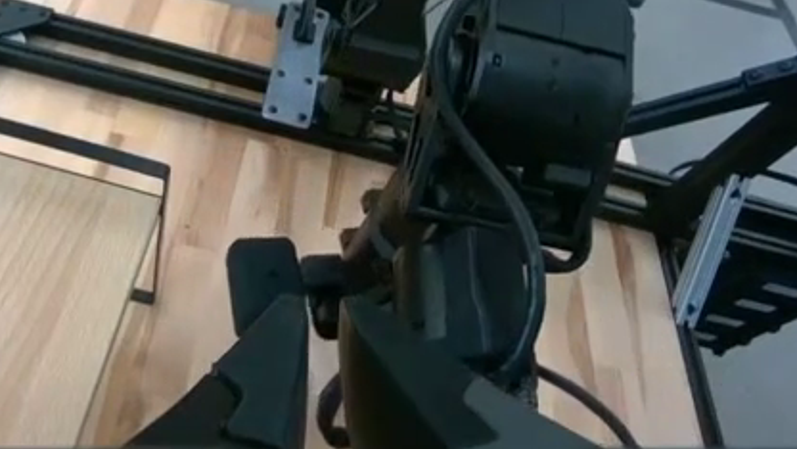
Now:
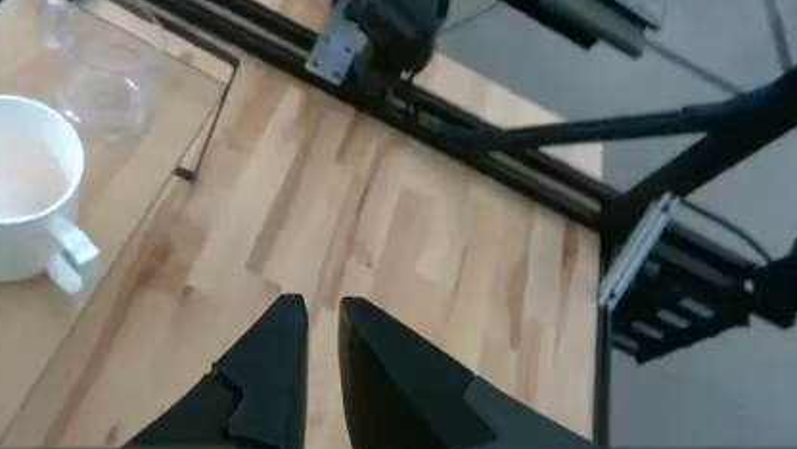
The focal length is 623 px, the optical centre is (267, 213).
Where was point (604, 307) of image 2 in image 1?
[685, 325]
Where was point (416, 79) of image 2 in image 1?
[399, 95]
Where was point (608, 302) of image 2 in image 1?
[688, 317]
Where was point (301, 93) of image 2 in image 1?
[264, 146]
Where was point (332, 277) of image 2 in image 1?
hidden
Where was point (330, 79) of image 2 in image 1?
[295, 124]
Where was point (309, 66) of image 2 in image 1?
[266, 113]
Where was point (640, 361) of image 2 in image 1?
[719, 352]
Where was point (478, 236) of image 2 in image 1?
hidden
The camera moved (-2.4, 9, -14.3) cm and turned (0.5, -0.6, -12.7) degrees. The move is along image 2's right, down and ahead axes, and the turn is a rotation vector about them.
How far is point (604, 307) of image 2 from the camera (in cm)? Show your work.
Match in image 1: (685, 325)
Lens distortion: small
Corrected for the turn = (685, 325) rotated by (-0.5, 0.6, 12.7) degrees = (660, 422)
Shift in y = 422 − 307 = 115 px
Pixels from centre = 422 − 213 = 209 px
Depth = (focal length × move down − pixels from centre × move ahead) / shift = (623 × 9 − 209 × (-14.3)) / 115 = (5607 − (-2988.7)) / 115 = 8595.7 / 115 = 74.7 cm
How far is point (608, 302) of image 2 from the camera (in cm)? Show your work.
Match in image 1: (688, 317)
Lens distortion: small
Corrected for the turn = (688, 317) rotated by (-0.5, 0.6, 12.7) degrees = (664, 415)
Shift in y = 415 − 302 = 113 px
Pixels from centre = 415 − 213 = 202 px
Depth = (focal length × move down − pixels from centre × move ahead) / shift = (623 × 9 − 202 × (-14.3)) / 113 = (5607 − (-2888.6)) / 113 = 8495.6 / 113 = 75.2 cm
